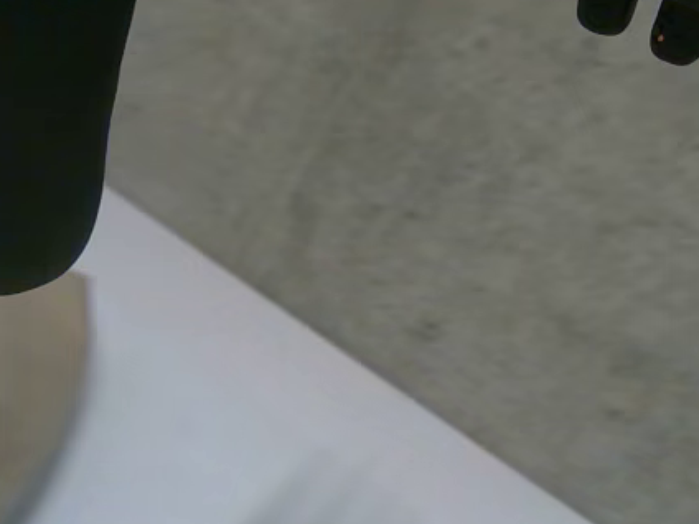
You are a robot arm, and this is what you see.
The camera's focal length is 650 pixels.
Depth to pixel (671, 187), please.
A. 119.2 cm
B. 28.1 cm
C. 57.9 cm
C. 57.9 cm
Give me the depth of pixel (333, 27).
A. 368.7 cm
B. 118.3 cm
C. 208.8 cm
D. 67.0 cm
D. 67.0 cm
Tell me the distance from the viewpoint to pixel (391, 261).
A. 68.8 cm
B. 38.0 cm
A. 68.8 cm
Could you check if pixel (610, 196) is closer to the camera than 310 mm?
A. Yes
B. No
B. No
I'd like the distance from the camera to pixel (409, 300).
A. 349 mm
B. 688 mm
B. 688 mm
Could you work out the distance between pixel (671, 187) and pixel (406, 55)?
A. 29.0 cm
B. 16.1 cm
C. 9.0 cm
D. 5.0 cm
A. 29.0 cm
